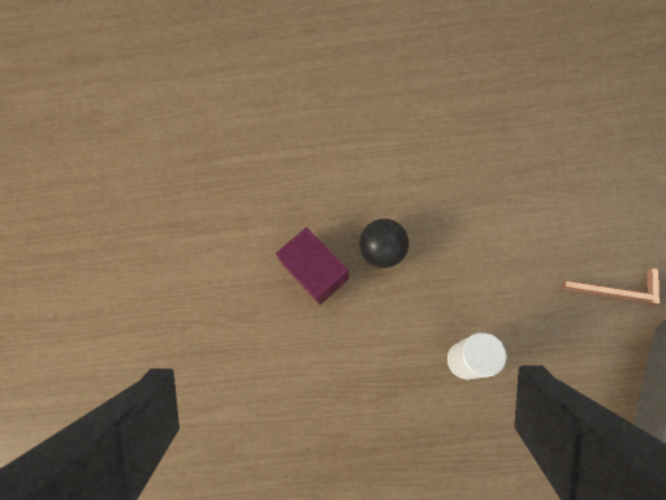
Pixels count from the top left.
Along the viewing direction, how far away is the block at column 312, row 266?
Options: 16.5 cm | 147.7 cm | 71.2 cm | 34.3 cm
34.3 cm
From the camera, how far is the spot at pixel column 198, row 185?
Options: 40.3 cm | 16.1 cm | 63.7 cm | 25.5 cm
40.3 cm
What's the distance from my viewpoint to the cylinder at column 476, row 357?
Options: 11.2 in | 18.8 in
11.2 in
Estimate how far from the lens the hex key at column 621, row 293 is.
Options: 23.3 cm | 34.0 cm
34.0 cm
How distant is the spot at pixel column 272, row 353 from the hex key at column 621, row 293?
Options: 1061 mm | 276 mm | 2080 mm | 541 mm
276 mm
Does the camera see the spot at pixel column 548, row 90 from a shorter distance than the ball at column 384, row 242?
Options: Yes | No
No
